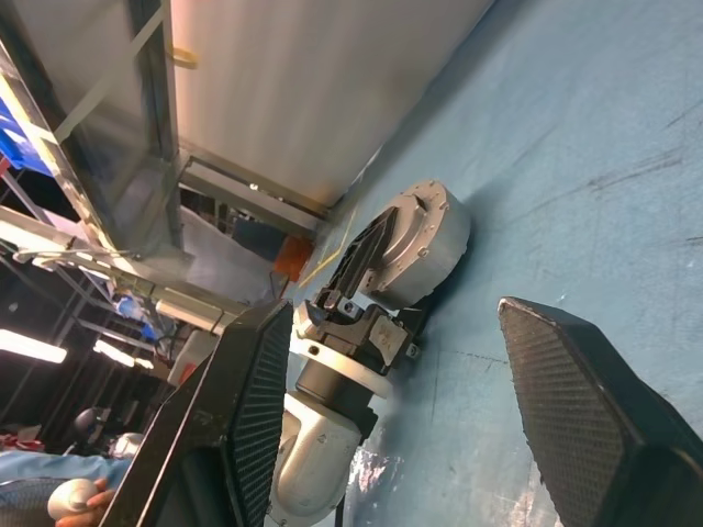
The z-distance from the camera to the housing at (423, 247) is 28.3 centimeters.
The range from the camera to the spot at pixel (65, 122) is 48.2 centimeters.
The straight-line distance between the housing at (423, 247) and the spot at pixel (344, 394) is 10.6 centimeters.
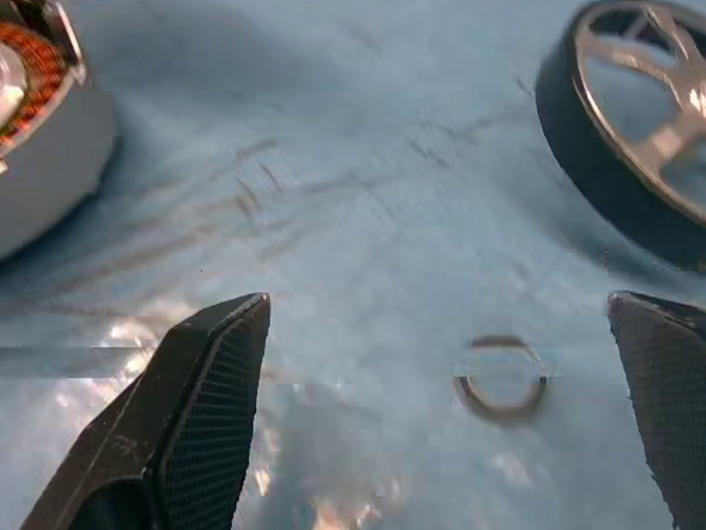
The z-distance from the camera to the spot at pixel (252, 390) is 9.4 centimeters.
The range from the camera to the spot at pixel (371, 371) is 13.9 centimeters.
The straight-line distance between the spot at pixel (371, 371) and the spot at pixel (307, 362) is 1.6 centimeters.
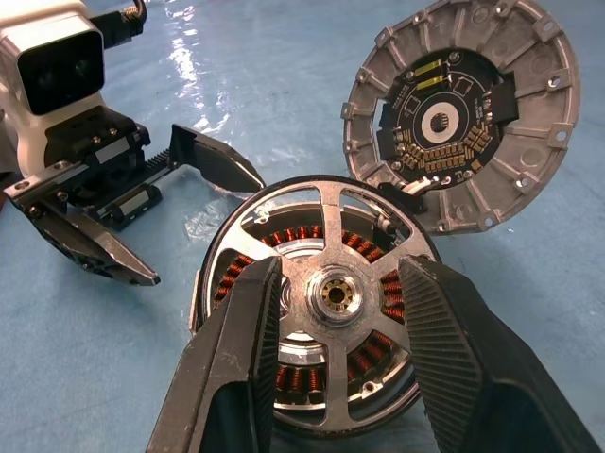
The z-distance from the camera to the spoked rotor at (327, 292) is 10.8 centimeters.
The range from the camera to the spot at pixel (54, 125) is 18.2 centimeters.
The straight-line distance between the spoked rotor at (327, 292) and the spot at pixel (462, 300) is 4.2 centimeters.
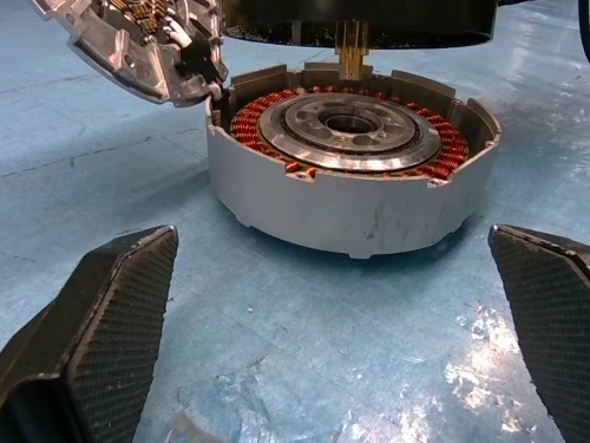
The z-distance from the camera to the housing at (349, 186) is 12.1 centimeters.
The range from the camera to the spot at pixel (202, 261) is 13.8 centimeters.
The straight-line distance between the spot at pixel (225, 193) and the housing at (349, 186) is 4.4 centimeters.
